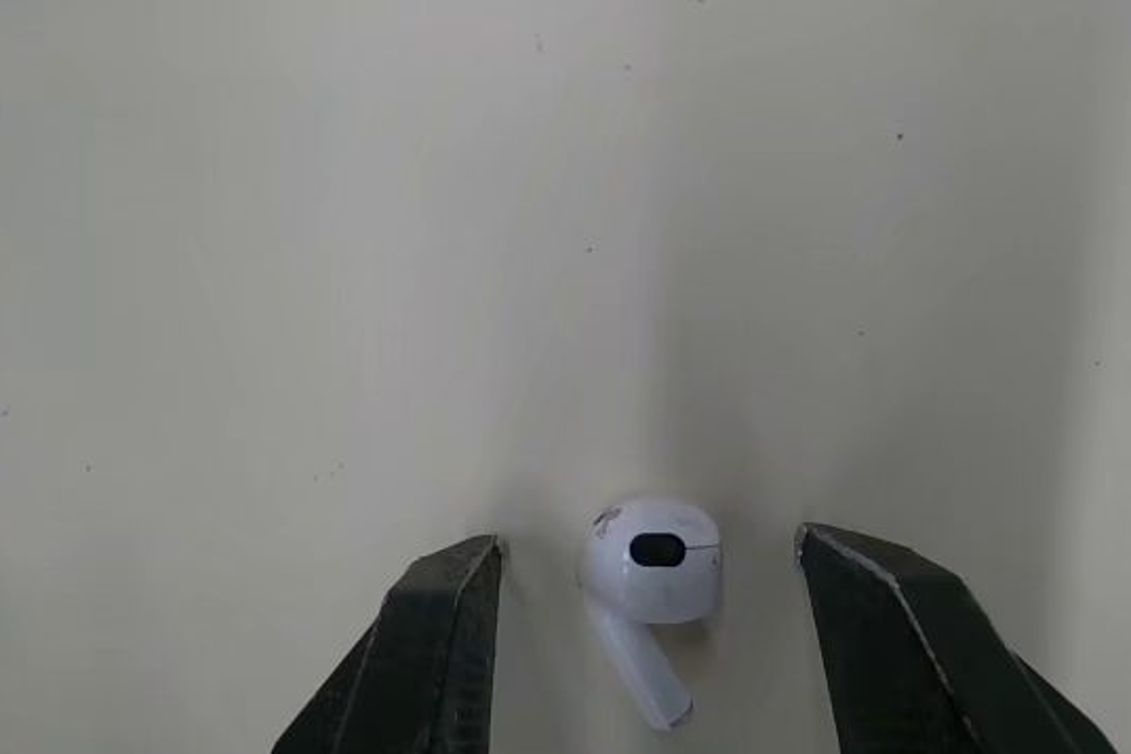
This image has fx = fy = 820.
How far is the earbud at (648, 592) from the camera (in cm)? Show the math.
Physical size ≈ 2.7 cm
Opposite edges: (641, 709), (654, 497)
Size in the image = sqrt((654 - 641)^2 + (709 - 497)^2) = 212 px
Distance = focal length * physical size / size in the image = 820 * 2.7 / 212 = 10.4 cm
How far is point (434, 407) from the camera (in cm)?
10.1
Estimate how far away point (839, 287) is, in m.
0.096
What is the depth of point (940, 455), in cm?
10.0
